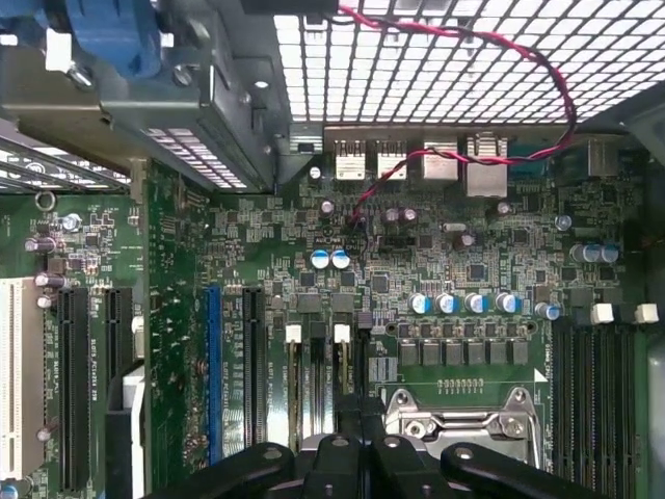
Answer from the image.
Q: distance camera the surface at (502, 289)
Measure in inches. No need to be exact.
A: Approximately 8 inches.
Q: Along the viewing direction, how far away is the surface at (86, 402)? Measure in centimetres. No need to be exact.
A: Approximately 19 centimetres.
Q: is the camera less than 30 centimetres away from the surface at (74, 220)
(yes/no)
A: Yes.
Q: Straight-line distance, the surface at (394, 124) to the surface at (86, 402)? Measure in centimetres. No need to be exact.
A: Approximately 18 centimetres.
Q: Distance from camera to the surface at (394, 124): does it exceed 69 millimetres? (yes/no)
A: Yes.
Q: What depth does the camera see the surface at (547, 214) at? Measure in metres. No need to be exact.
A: Approximately 0.19 metres.
